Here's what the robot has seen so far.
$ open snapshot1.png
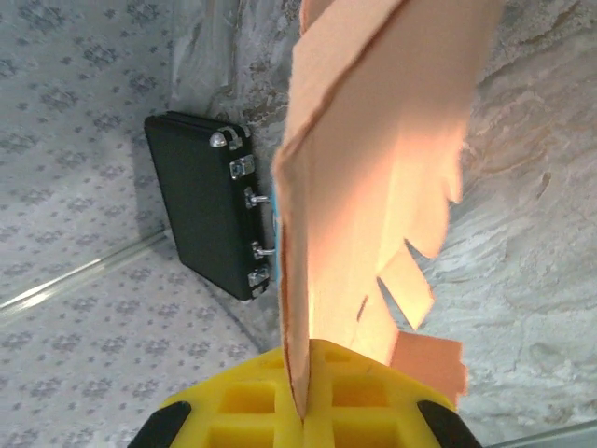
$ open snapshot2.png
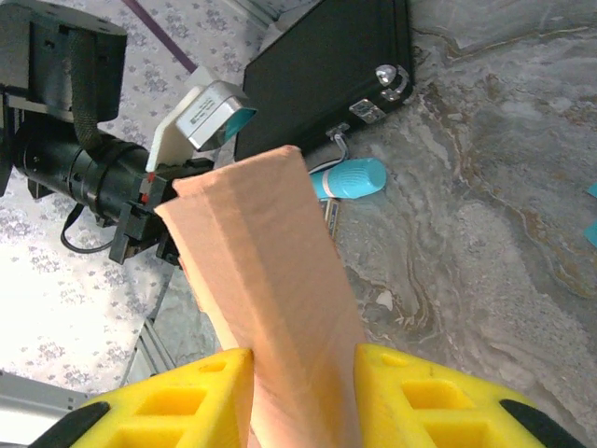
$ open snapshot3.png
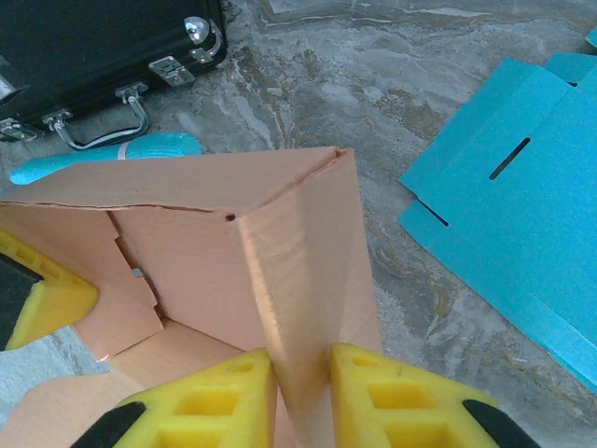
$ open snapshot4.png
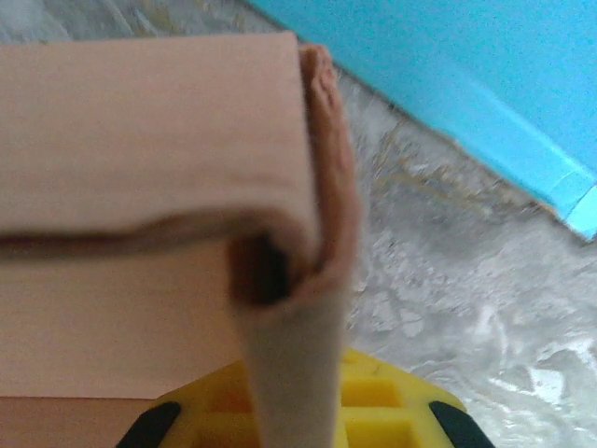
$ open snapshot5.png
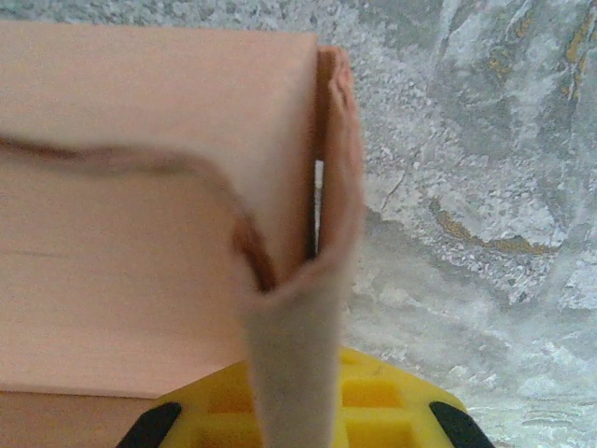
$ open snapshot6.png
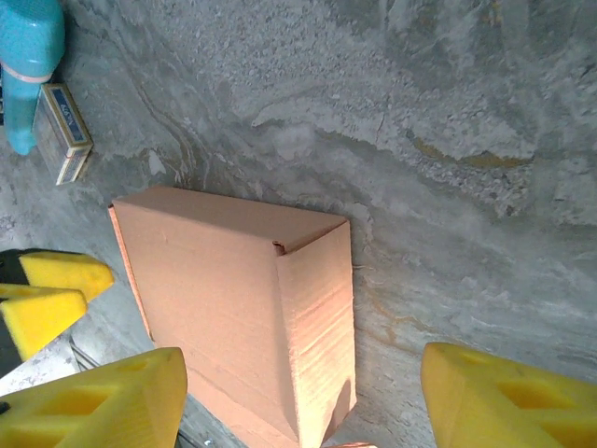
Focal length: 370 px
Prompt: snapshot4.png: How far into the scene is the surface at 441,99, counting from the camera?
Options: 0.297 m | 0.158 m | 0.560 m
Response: 0.158 m

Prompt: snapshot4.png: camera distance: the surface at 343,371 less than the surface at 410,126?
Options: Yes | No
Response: Yes

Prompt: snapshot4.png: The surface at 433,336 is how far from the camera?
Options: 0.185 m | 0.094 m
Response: 0.185 m

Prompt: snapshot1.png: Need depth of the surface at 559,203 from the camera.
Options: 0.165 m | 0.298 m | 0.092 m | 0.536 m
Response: 0.298 m

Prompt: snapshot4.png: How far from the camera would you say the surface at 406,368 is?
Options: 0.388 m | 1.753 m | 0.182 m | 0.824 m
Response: 0.182 m

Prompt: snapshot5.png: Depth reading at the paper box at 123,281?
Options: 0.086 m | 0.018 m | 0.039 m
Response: 0.086 m

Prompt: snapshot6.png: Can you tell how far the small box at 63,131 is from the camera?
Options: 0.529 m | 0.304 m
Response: 0.304 m

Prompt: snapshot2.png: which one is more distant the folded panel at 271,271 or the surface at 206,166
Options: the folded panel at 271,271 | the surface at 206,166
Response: the surface at 206,166

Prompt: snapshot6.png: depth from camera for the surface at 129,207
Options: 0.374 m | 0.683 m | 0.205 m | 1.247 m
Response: 0.205 m

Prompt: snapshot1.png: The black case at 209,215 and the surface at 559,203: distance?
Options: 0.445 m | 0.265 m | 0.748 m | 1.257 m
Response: 0.445 m

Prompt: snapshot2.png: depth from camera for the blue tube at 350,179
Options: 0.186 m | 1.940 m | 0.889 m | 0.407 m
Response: 0.407 m

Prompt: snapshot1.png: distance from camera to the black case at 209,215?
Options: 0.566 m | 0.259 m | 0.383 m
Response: 0.566 m

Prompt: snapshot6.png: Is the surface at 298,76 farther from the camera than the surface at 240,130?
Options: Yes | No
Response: No

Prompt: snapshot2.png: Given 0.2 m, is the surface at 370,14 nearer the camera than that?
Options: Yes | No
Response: No

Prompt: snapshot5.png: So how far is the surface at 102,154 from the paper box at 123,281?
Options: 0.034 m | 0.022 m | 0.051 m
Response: 0.034 m

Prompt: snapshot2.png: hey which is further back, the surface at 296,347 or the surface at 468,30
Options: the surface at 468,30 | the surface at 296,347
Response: the surface at 468,30

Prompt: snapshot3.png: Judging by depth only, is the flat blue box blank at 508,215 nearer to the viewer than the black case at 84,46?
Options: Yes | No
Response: Yes

